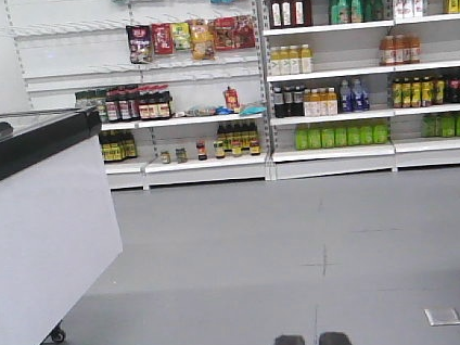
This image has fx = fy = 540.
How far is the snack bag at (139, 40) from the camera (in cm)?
383.7
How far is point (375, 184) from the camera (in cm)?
364.5
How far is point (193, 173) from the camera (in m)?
3.958
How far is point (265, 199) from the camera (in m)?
3.538
